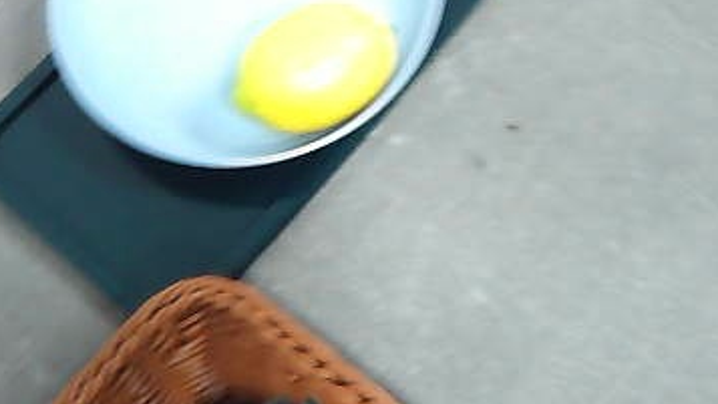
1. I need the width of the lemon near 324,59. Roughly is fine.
approx. 0.06 metres
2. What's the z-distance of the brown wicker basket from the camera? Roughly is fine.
approx. 0.39 metres
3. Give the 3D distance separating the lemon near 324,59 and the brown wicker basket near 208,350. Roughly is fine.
approx. 0.14 metres
